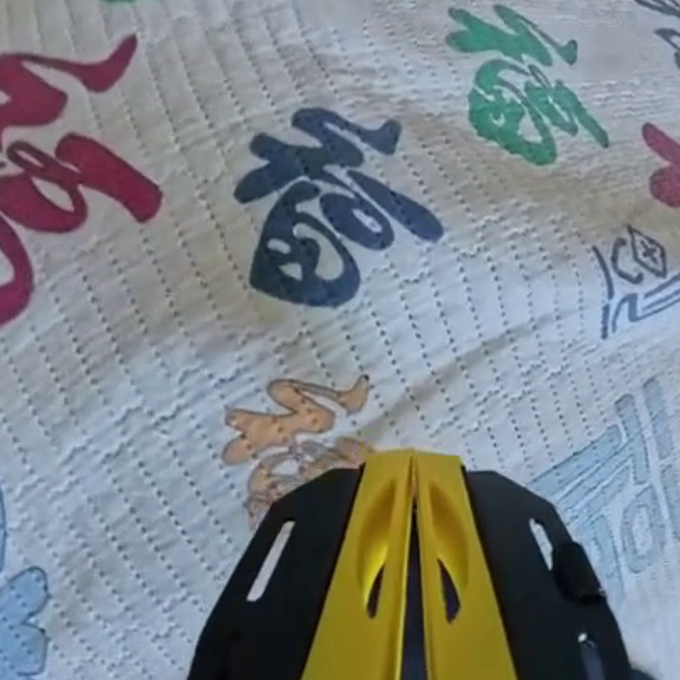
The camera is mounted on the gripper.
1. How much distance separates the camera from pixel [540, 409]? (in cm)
19
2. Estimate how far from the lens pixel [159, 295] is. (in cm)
16
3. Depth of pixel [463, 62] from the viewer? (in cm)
20
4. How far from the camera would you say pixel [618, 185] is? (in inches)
9
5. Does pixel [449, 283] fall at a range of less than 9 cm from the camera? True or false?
False
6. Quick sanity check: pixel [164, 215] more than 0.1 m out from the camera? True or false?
True
